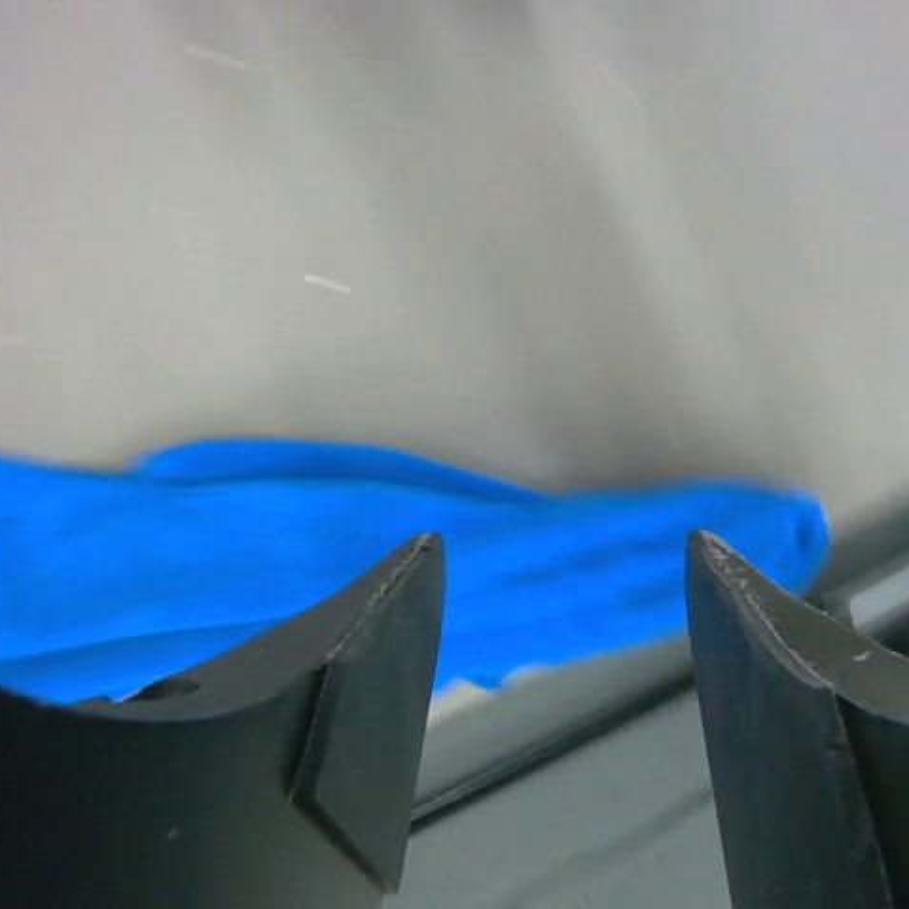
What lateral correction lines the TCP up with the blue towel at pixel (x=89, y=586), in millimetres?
Left by 183 millimeters
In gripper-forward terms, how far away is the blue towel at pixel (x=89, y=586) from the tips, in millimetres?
Approximately 61 millimeters
